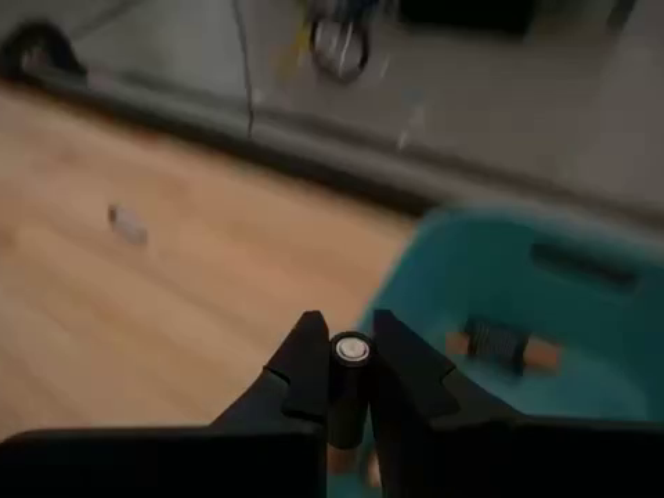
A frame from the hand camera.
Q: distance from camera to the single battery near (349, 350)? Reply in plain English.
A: Seen from the camera, the single battery near (349, 350) lies at a depth of 0.088 m.
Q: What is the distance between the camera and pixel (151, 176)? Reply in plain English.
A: Seen from the camera, pixel (151, 176) lies at a depth of 0.382 m.
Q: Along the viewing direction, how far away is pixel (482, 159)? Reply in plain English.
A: In this image, the depth of pixel (482, 159) is roughly 1.615 m.
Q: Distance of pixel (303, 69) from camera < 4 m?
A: Yes.
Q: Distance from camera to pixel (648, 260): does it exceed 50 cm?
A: No.
